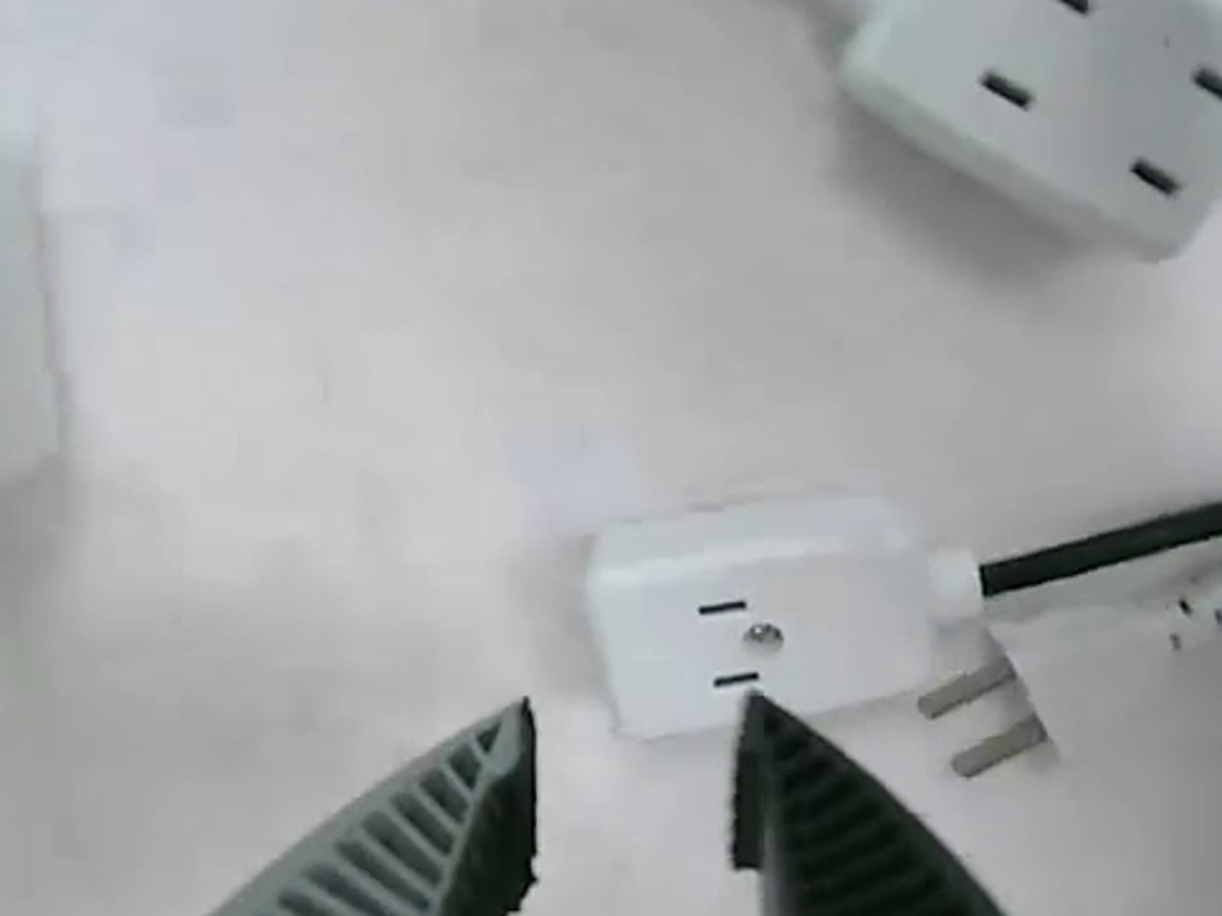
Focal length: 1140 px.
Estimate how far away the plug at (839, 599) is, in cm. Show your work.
Actual span ≈ 6.0 cm
Opposite edges: (595, 636), (978, 579)
Span in pixels = √((978 - 595)² + (636 - 579)²) = 387 px
Depth = focal length × actual span / span in pixels = 1140 × 6.0 / 387 = 17.7 cm
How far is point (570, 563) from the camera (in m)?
0.185
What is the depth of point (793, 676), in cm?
18.2
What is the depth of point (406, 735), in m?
0.199
